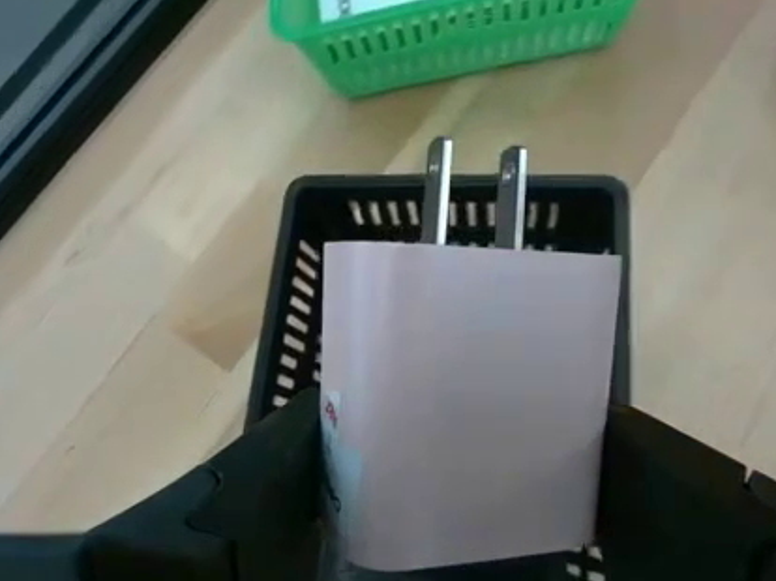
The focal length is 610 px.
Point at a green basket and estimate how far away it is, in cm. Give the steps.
Pixel: (552, 14)
Endpoints: (276, 32), (615, 32)
Size in the image = 615 - 276 = 339 px
Actual size ~ 14.1 cm
Distance = focal length * actual size / size in the image = 610 * 14.1 / 339 = 25.4 cm
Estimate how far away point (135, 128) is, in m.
0.288
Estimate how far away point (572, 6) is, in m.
0.235
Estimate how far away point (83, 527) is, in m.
0.229
